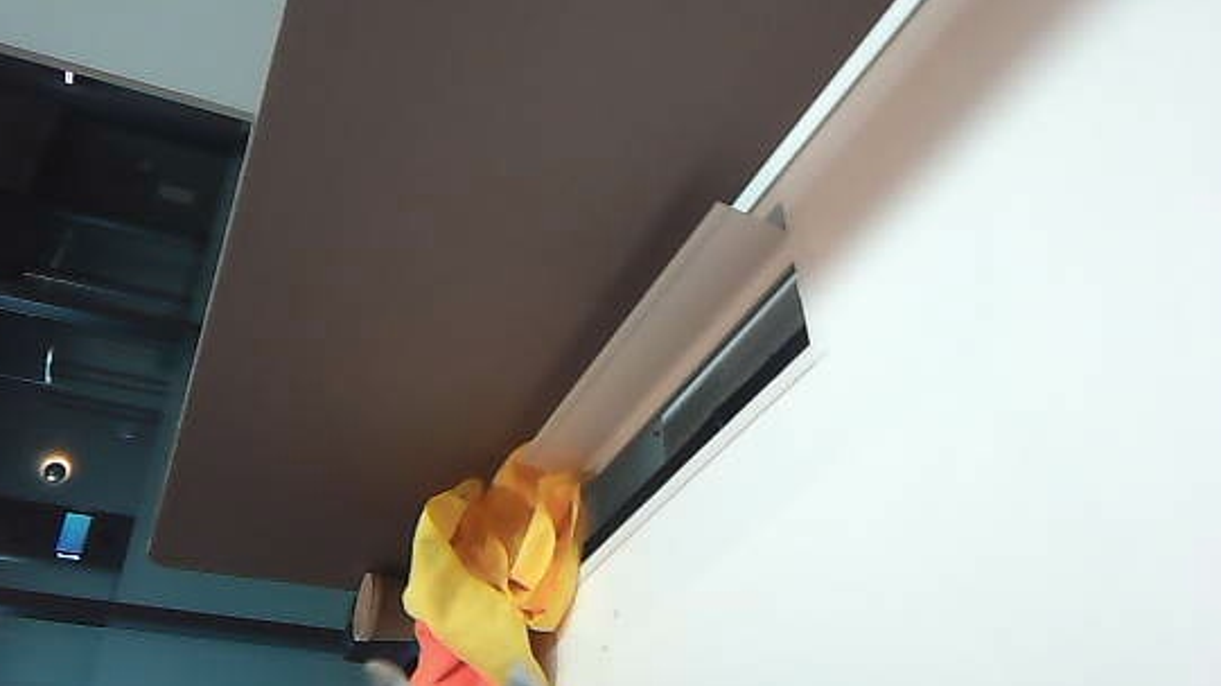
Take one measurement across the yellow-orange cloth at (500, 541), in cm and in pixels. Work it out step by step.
Physical size ≈ 18.8 cm
Opposite edges: (470, 663), (524, 448)
Size in pixels = √((524 − 470)² + (663 − 448)²) = 222 px
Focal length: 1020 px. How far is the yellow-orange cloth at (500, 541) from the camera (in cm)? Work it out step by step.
Depth = focal length × physical size ÷ size in pixels = 1020 × 18.8 ÷ 222 = 86.4 cm
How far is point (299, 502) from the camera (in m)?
1.036
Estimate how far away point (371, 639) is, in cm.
112.6
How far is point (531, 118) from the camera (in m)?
0.639
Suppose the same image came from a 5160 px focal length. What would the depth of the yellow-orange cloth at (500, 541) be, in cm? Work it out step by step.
Depth = focal length × physical size ÷ size in pixels = 5160 × 18.8 ÷ 222 = 437.0 cm
